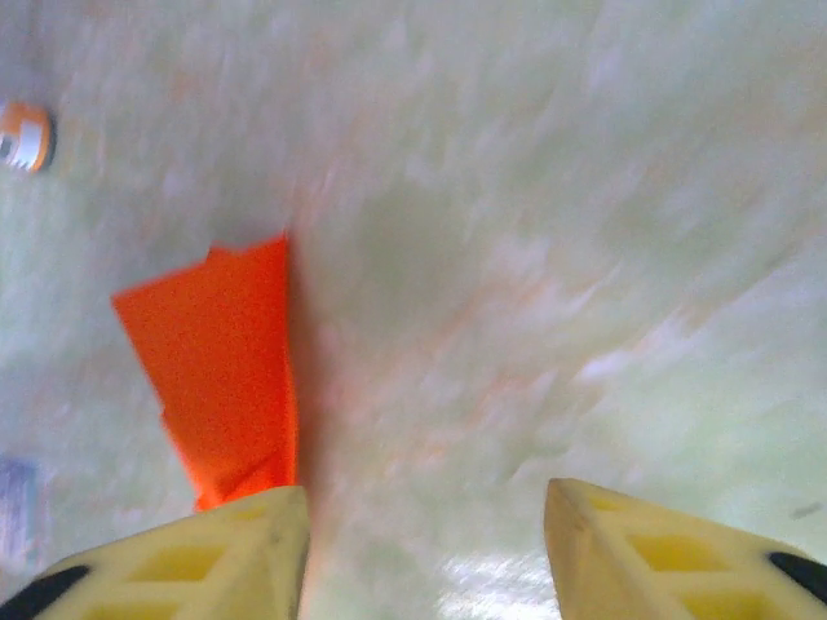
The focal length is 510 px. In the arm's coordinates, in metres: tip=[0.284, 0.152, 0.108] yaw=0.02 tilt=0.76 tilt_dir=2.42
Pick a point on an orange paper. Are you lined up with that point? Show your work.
Orange paper: at (204, 326)
Spot straight below the gripper: (588, 424)
Offset right in the image ≈ -0.153 m
Offset up in the image ≈ 0.038 m
Image right, in the arm's axes = (cos(yaw), sin(yaw)) = (cos(0.02), sin(0.02)) = (1.000, 0.020)
Image up, in the arm's axes = (-sin(yaw), cos(yaw)) = (-0.020, 1.000)
Move = offset right × image right + offset up × image up = -0.153 × (1.000, 0.020) + 0.038 × (-0.020, 1.000) = (-0.154, 0.035) m
Target = tip + move = (0.284, 0.152) + (-0.154, 0.035) = (0.130, 0.187) m
Distance to move = √((-0.154)² + 0.035²) = 0.158 m
Lined up (within 0.02 m)? 0.158 ≥ 0.02, so no
